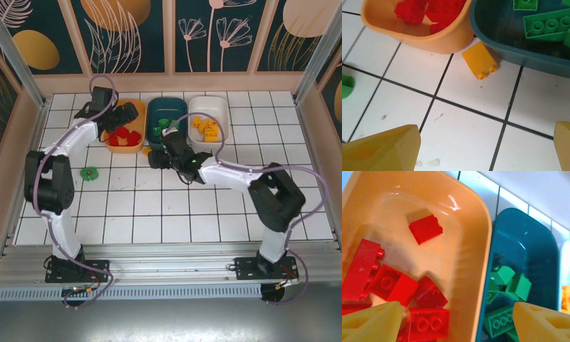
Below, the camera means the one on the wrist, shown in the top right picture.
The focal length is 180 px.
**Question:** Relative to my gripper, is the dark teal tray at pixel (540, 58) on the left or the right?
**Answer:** right

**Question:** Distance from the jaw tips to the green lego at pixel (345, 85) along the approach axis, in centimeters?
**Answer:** 15.7 cm

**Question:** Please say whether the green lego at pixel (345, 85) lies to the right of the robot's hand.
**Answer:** no

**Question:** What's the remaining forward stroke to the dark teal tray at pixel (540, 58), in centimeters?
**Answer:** 7.0 cm

